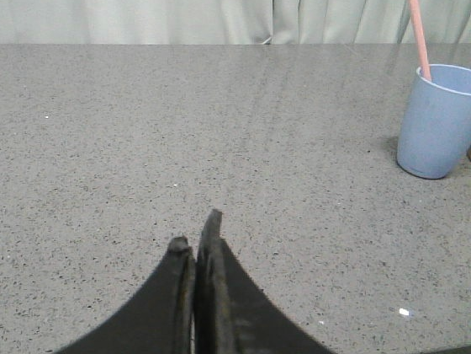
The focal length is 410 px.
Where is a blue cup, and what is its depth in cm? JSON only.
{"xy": [434, 141], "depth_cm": 42.5}
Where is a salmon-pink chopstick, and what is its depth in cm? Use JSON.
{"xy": [425, 74], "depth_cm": 41.2}
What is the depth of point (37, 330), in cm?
28.3
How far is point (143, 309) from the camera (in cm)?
7.9
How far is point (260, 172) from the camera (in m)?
0.45
